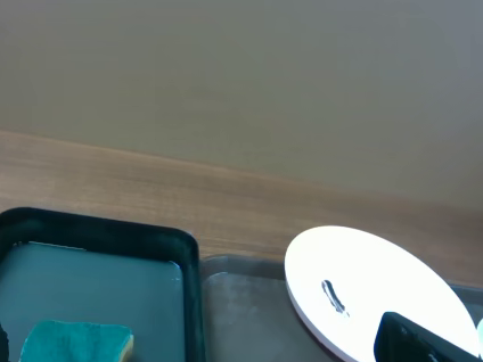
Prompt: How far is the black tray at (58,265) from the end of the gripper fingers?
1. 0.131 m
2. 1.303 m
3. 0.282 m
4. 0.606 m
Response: 3

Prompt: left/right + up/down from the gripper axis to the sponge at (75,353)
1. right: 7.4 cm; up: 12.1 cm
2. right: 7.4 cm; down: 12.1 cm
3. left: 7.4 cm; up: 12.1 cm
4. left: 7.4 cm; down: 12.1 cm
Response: 4

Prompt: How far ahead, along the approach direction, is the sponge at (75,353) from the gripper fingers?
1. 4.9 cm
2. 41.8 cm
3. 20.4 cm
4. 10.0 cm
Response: 4

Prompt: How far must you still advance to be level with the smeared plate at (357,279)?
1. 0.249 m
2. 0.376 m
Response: 1

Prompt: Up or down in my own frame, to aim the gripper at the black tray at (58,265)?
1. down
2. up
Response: 1

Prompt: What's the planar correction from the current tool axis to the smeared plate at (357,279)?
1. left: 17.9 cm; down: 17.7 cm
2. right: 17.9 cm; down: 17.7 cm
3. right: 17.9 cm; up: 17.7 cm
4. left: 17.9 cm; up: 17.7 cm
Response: 2

